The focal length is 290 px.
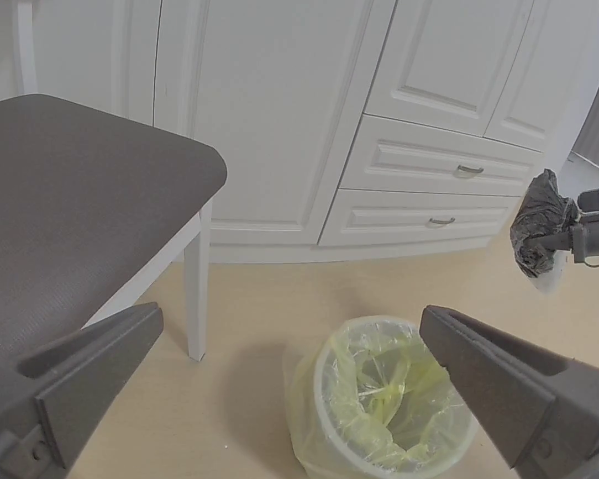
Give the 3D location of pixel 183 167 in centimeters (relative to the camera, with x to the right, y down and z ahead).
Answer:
(-10.8, -6.4, 24.9)

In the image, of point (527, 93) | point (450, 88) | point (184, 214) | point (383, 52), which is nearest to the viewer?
point (184, 214)

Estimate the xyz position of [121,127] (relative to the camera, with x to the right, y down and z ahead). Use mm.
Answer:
(-205, -119, 276)

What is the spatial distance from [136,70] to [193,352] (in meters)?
0.514

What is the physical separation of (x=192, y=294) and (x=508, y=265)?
117.1cm

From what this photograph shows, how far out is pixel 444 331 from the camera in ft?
0.280

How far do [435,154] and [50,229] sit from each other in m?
0.738

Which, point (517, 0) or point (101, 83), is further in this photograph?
point (517, 0)

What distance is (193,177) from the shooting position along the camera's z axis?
9.55 inches

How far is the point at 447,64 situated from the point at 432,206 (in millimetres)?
406

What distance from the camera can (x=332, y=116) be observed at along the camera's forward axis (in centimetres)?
52.1

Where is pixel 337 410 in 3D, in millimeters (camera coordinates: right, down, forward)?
(43, 196, 314)

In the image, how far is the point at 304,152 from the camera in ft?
1.850

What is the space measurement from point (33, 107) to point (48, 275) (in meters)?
0.306

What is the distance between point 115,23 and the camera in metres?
0.308

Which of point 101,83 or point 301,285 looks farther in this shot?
point 301,285

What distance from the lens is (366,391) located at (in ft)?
1.348

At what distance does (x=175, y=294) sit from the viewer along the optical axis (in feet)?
2.107

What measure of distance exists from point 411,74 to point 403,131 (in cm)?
12.8

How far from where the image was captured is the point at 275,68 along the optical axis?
430 millimetres

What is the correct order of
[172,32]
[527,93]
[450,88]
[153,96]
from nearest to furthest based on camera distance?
[172,32]
[153,96]
[450,88]
[527,93]

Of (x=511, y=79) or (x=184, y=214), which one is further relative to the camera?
(x=511, y=79)

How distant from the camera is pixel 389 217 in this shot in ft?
2.528
